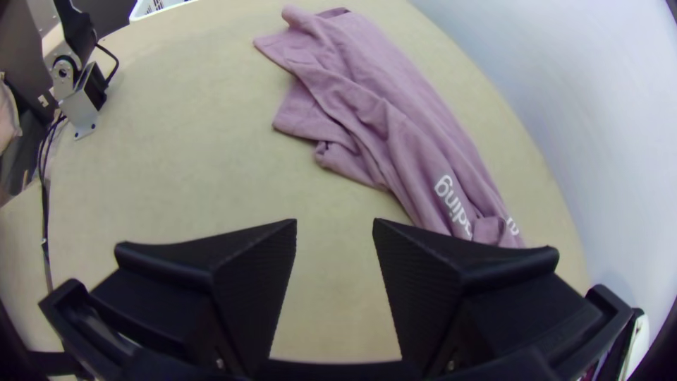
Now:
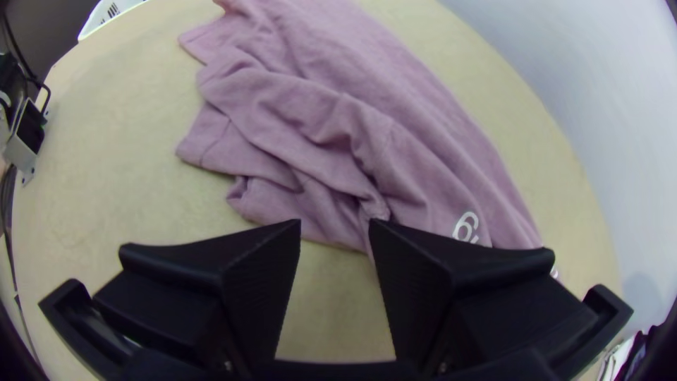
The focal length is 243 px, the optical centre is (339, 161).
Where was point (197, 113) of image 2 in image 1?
[282, 100]
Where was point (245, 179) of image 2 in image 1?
[326, 143]
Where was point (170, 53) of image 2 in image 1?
[246, 51]
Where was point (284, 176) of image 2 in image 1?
[350, 142]
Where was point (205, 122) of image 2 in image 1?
[292, 107]
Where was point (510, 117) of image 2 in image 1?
[490, 129]
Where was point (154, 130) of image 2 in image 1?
[246, 107]
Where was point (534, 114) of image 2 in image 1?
[512, 129]
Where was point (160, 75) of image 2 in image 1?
[242, 68]
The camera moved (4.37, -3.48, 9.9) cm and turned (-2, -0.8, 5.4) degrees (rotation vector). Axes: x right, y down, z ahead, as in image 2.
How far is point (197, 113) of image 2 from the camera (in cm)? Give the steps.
Match in image 1: (282, 100)
Lens distortion: too large to triangulate
Depth: about 16.6 cm
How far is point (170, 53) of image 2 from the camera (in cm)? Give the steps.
Match in image 1: (246, 51)
Lens distortion: too large to triangulate
Depth: about 19.8 cm
